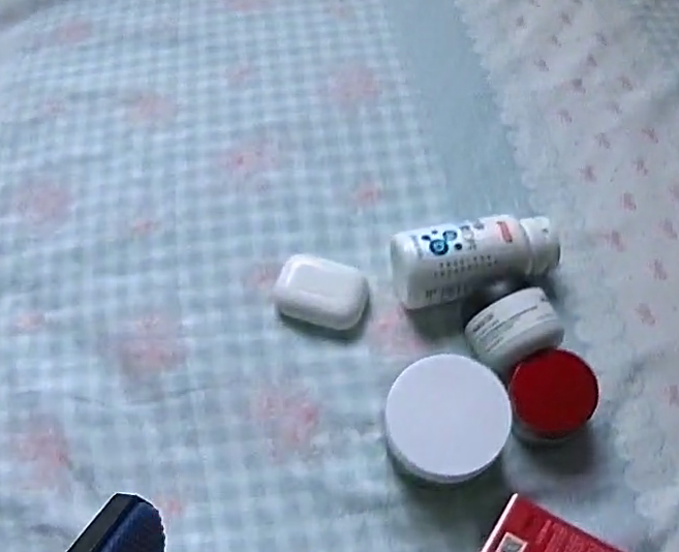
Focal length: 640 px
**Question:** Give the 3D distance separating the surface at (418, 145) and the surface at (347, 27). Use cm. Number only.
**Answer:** 15.0

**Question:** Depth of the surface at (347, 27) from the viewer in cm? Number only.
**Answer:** 54.4

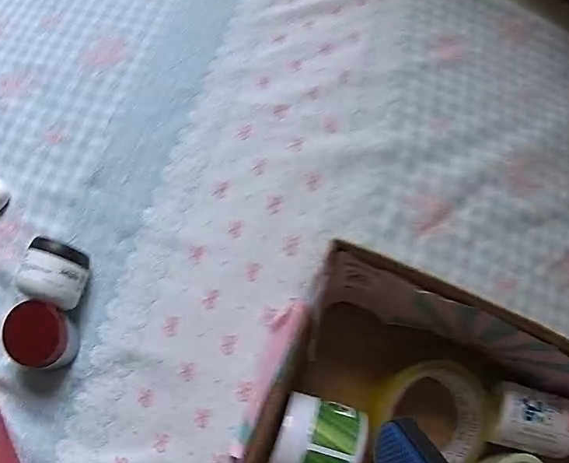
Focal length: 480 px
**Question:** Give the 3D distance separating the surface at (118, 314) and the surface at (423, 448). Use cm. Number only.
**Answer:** 31.5

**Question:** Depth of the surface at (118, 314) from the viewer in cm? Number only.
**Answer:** 36.6

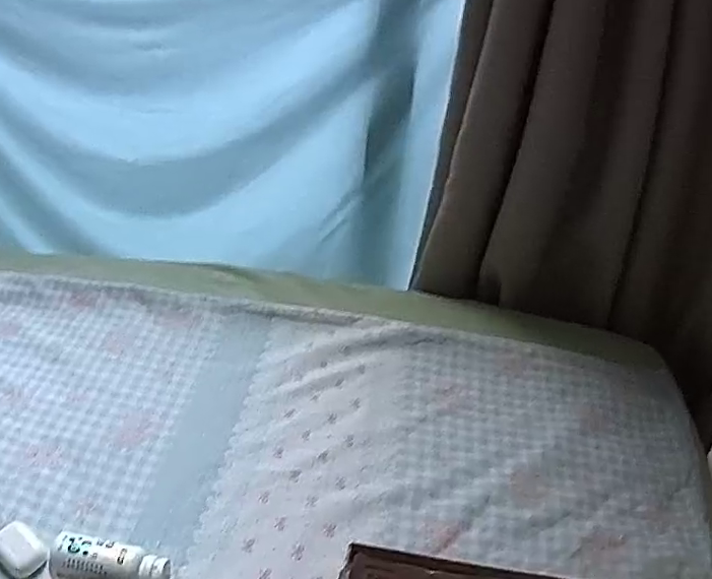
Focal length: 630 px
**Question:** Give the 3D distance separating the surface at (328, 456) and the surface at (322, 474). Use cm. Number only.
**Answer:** 2.6

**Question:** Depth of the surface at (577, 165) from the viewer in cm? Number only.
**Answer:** 84.2

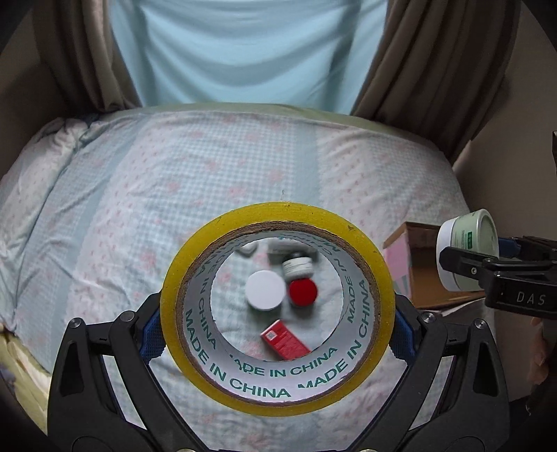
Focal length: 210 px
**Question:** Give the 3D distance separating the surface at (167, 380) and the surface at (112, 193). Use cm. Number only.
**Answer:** 49.0

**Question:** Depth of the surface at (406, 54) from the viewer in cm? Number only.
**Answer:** 49.2

